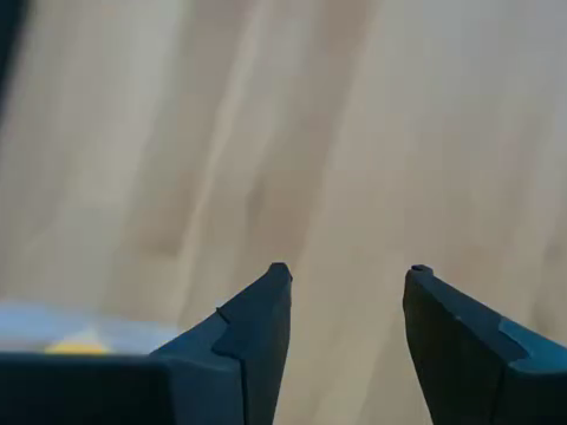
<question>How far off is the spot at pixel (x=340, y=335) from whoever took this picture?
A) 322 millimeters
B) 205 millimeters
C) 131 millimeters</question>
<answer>A</answer>
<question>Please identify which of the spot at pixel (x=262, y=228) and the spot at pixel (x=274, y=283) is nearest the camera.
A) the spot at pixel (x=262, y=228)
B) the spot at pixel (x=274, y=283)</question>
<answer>B</answer>
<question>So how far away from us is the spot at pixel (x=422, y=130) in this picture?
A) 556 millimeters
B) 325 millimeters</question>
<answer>B</answer>
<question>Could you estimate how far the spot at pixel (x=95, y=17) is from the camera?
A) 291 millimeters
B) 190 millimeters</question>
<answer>A</answer>
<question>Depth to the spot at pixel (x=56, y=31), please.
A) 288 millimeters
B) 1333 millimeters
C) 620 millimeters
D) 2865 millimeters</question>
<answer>A</answer>
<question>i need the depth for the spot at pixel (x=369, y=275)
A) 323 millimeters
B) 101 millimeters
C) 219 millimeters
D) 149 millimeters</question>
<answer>A</answer>
